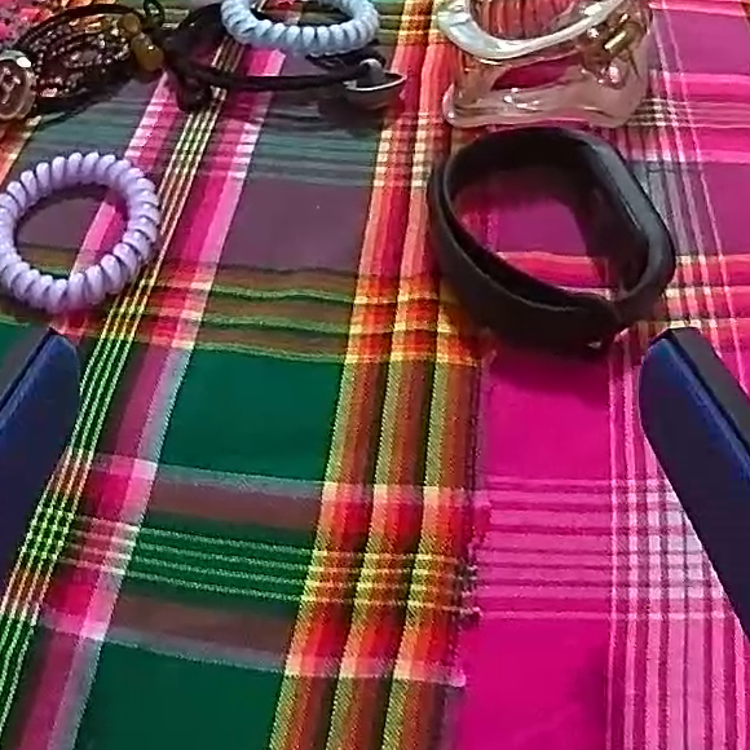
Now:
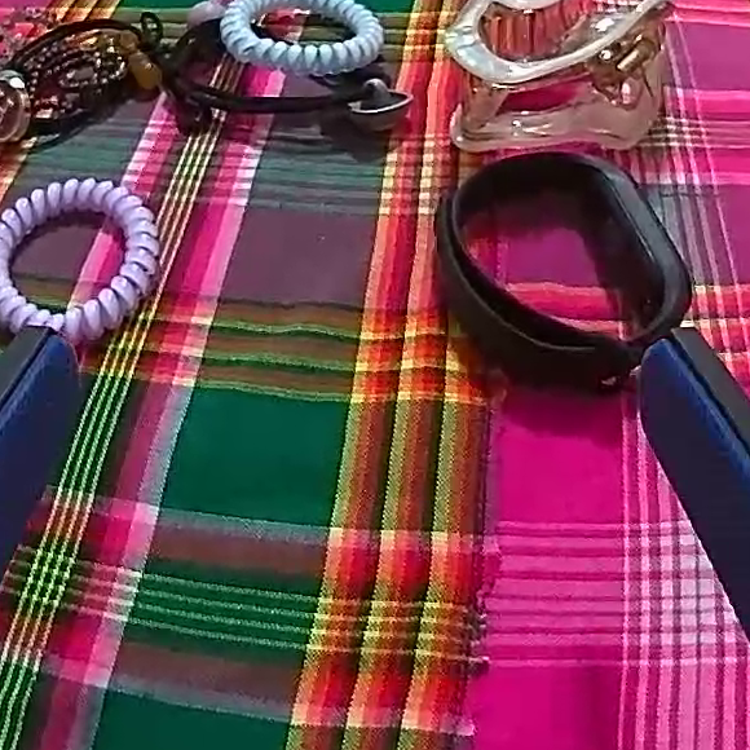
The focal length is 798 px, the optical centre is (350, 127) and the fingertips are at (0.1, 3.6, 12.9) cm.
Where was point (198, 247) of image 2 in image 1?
[198, 217]
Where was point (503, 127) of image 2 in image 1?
[494, 103]
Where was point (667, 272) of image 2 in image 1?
[653, 240]
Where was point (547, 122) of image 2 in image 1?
[537, 98]
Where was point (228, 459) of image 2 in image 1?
[225, 417]
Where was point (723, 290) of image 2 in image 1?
[707, 260]
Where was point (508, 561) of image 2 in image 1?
[498, 515]
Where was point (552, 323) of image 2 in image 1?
[542, 286]
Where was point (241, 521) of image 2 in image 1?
[237, 477]
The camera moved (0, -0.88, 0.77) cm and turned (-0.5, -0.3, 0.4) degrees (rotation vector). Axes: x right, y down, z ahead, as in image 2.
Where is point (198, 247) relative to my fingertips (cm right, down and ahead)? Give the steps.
Match in image 1: (198, 217)
Lens distortion: small
Without the rotation = (198, 217) rotated by (0.5, 0.3, -0.4) degrees = (203, 211)
Parallax in y = 211 − 247 = -36 px
Pixels from centre = 211 − 127 = 84 px
Depth = (focal length × move down − pixels from centre × move ahead) ÷ parallax = (798 × (-0.88) − 84 × 0.77) ÷ (-36) = (-702.24 − 64.68) ÷ (-36) = -766.92 ÷ (-36) = 21.3 cm
Right of the camera ≈ -4.2 cm
Down from the camera ≈ 3.3 cm
From the fingertips = (right, down, depth) − fingertips = (-4.2, 3.3, 21.3) − (0.1, 3.6, 12.9) = (-4.3, -0.3, 8.4) cm
Between the fingers? no
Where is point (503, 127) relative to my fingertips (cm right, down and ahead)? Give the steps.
Match in image 1: (494, 103)
Lens distortion: small
Without the rotation = (494, 103) rotated by (0.5, 0.3, -0.4) degrees = (498, 95)
Parallax in y = 95 − 127 = -32 px
Pixels from centre = 95 − 127 = -32 px
Depth = (focal length × move down − pixels from centre × move ahead) ÷ parallax = (798 × (-0.88) − (-32) × 0.77) ÷ (-32) = (-702.24 − (-24.64)) ÷ (-32) = -677.6 ÷ (-32) = 21.2 cm
Right of the camera = (x − centre x) × depth ÷ focal length = (503 − 350) × 21.2 ÷ 798 = 4.1 cm
Down from the camera = (y − centre y) × depth ÷ focal length = (127 − 127) × 21.2 ÷ 798 = 0.0 cm
From the fingertips = (right, down, depth) − fingertips = (4.1, 0.0, 21.2) − (0.1, 3.6, 12.9) = (4.0, -3.6, 8.3) cm
Between the fingers? no
